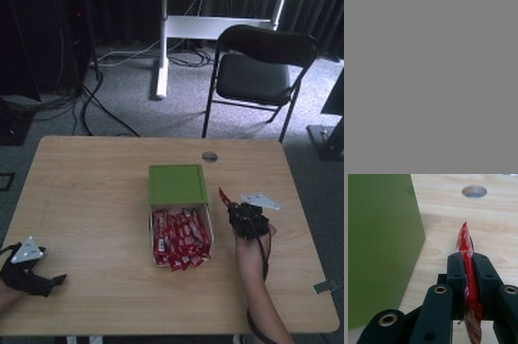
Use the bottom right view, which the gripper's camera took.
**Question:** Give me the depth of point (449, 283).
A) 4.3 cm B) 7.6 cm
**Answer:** B)

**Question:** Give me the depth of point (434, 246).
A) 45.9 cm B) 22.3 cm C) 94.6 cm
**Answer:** B)

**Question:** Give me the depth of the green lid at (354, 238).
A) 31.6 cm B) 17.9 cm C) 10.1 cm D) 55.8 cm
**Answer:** C)

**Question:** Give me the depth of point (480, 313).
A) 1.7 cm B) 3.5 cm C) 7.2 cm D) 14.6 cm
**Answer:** C)

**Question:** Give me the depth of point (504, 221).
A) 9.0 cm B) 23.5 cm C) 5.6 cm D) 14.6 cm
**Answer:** B)

